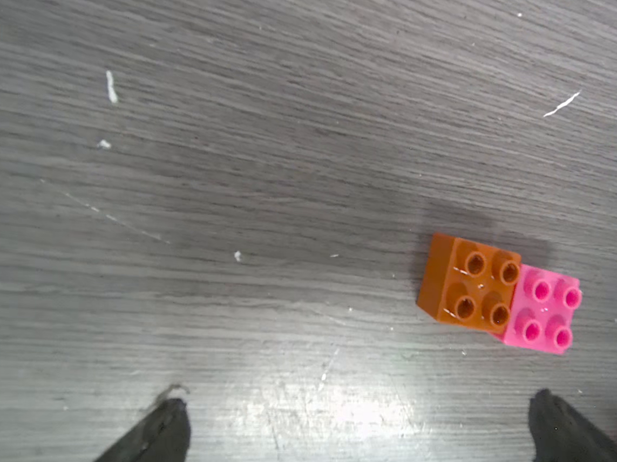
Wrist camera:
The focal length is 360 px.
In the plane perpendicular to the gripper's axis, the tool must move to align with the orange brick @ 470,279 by 4.4 cm right and 0.4 cm up.
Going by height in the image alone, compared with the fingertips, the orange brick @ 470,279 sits higher.
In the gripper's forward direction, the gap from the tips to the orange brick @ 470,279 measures 5.2 cm.
